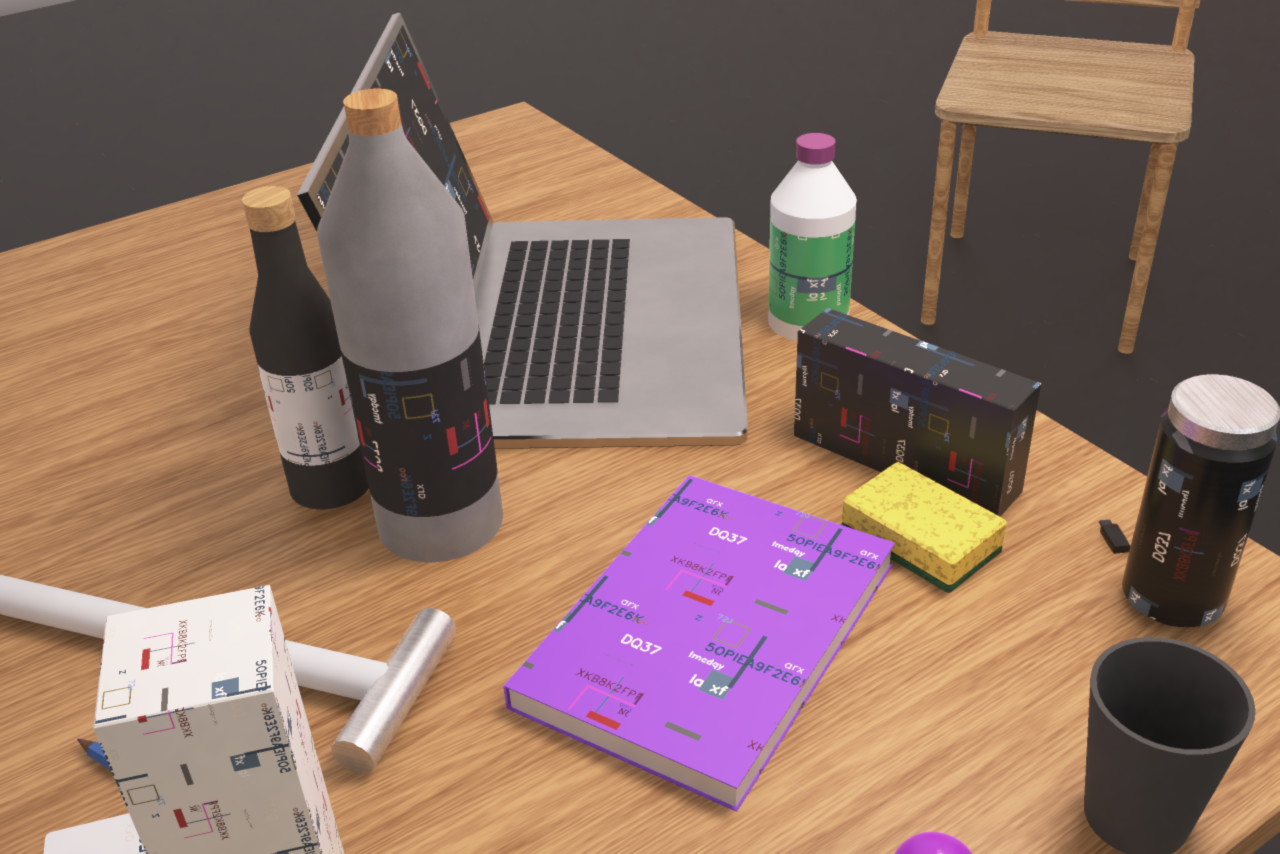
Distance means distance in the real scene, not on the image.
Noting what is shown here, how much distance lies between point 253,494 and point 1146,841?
632mm

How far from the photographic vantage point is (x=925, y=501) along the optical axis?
34.61 inches

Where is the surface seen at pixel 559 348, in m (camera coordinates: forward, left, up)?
(1.077, 0.066, 0.064)

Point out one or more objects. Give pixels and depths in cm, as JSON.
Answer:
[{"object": "cup", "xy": [1166, 710], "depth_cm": 69.5}, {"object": "box", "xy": [914, 408], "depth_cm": 90.0}]

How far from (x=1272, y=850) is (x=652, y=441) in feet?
3.729

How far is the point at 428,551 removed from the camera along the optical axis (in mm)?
885

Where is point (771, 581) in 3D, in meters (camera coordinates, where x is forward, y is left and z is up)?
(0.833, -0.083, -0.098)

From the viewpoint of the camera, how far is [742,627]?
0.802 metres

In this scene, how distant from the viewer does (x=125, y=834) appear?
71.9cm

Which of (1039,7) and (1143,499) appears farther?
(1039,7)

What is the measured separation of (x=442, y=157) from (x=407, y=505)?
16.37 inches

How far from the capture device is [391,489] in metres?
0.859

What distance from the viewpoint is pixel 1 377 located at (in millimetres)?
1098

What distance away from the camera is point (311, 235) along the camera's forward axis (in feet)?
4.210

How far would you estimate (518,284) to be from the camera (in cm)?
116.4

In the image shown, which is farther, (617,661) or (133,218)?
(133,218)

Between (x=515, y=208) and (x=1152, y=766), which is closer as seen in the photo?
(x=1152, y=766)

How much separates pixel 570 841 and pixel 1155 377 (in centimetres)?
205.2
